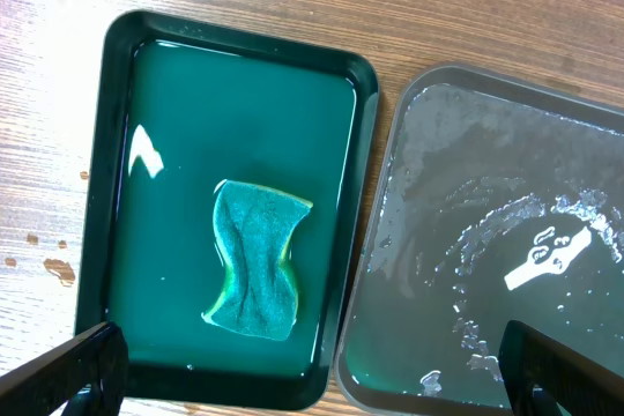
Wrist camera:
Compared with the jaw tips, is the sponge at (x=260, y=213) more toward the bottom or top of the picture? top
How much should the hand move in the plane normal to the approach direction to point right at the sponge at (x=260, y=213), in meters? left 0.038 meters; down 0.050 meters
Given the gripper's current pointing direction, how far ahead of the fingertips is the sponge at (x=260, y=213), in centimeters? ~17.2 centimeters
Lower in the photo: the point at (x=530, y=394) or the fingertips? the point at (x=530, y=394)
